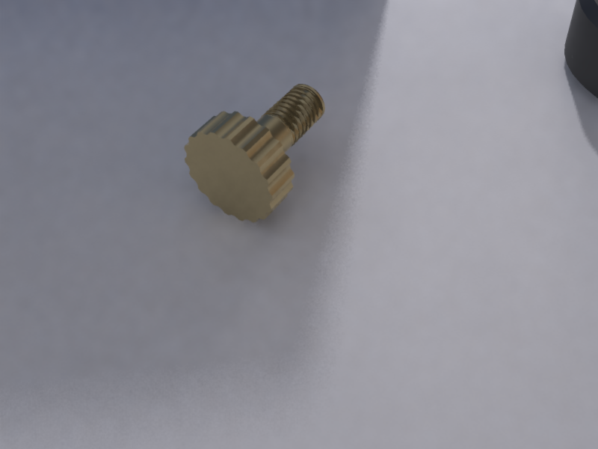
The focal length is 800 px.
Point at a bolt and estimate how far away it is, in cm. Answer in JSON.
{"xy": [251, 154], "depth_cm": 26.3}
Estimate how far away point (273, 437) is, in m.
0.230
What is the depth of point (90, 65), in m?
0.358
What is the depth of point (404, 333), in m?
0.254
